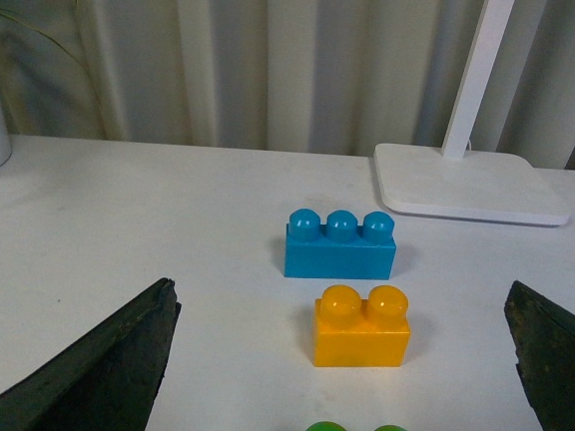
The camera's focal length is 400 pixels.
Which of pixel (411, 6) and the three-stud blue brick near (339, 245) is at the greater distance from the camera?
Pixel (411, 6) is more distant.
Is pixel (302, 265) further away from the camera than pixel (80, 420)? (yes/no)
Yes
How far back from the lens is pixel (124, 405) in mm?
78 millimeters from the camera.
If you measured straight from the three-stud blue brick near (339, 245) to pixel (124, 405) with a ruler, what would you get in mm?
About 273 millimeters, straight-line.
